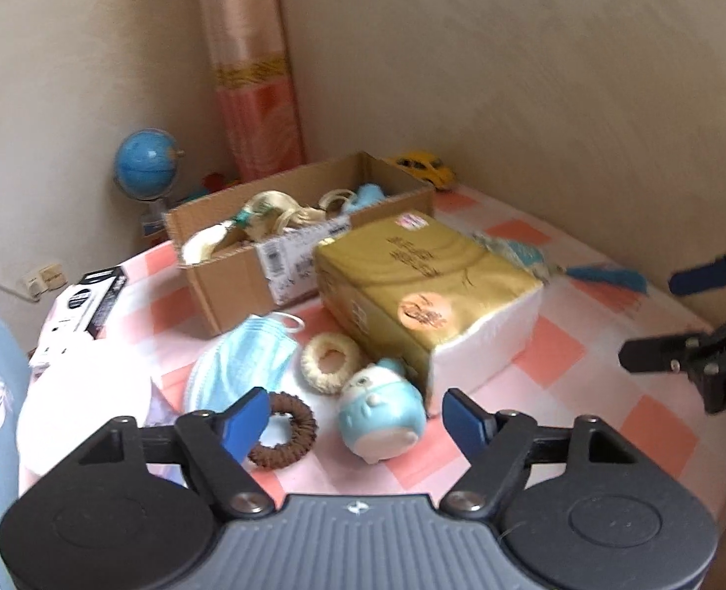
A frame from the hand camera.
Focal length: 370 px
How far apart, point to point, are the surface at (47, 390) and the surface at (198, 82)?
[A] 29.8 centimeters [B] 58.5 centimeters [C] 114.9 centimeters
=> C
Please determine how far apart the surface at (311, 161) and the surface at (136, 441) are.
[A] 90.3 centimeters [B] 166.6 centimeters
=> A
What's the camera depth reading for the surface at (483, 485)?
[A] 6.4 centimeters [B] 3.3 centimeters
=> A
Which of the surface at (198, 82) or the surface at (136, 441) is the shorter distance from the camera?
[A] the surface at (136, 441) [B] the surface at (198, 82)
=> A
